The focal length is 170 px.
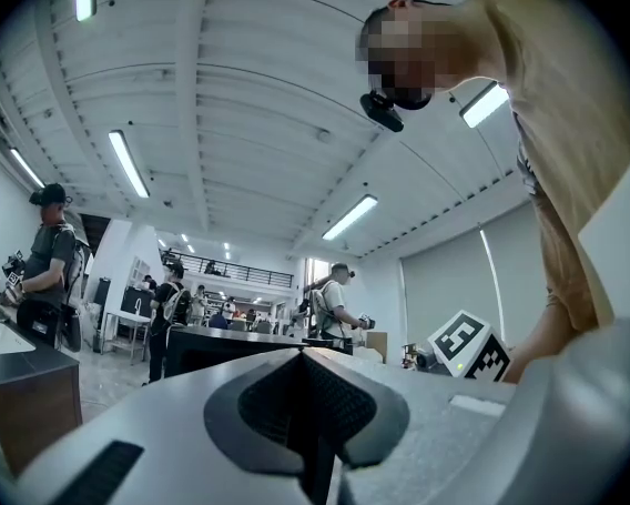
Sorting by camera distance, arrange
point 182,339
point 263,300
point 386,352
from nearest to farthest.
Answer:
point 182,339 → point 386,352 → point 263,300

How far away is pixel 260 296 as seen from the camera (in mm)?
4947

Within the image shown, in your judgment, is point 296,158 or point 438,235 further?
point 438,235

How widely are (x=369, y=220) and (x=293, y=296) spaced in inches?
127.33

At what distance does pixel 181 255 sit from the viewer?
13.891 feet

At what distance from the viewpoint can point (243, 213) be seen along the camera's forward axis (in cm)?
294.3

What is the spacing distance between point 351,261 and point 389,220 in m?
1.741

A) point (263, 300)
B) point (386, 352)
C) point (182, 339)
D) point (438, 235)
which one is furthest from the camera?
point (263, 300)

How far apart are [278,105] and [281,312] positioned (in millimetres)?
5023

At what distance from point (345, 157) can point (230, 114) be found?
137.9cm

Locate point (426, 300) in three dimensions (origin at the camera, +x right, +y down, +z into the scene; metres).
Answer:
(2.310, 0.955, 3.064)

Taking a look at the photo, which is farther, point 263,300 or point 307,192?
point 263,300

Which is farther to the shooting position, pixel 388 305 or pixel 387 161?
pixel 388 305

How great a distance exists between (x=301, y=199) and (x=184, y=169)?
1.841 m

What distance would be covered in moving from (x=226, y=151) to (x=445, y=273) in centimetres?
413.9

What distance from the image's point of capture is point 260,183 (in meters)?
2.287

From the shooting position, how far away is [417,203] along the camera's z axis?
255.7cm

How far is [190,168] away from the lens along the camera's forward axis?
168.4 centimetres

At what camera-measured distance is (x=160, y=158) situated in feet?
5.373

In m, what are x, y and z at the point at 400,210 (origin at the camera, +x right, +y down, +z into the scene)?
(1.498, -0.739, 2.745)

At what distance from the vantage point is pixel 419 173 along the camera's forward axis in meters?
2.009

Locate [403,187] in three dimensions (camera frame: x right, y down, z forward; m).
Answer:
(1.297, -0.964, 2.259)

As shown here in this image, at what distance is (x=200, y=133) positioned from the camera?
1.469 m
